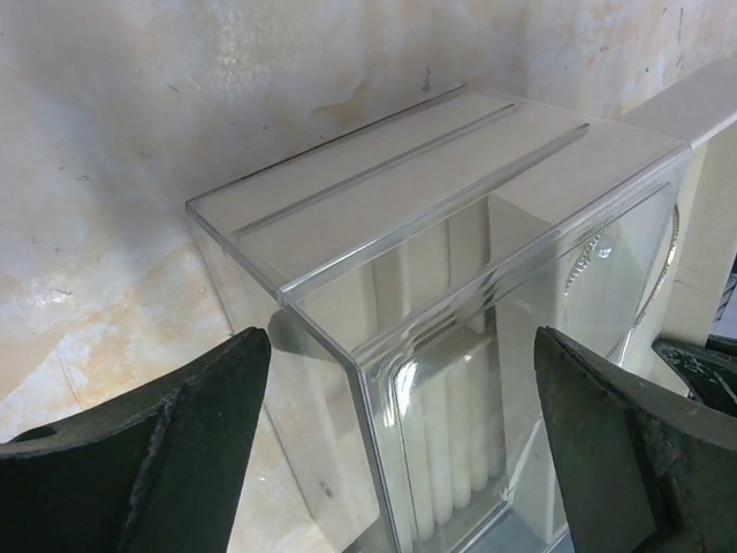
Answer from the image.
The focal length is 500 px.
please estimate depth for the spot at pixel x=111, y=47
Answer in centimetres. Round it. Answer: 14 centimetres from the camera.
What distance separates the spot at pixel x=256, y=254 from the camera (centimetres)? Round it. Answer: Estimated at 14 centimetres.
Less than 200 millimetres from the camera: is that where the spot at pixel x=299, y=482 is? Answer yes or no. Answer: No.
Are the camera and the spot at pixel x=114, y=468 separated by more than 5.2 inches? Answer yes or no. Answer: No.
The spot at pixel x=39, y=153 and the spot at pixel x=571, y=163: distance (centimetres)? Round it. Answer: It comes to 16 centimetres.
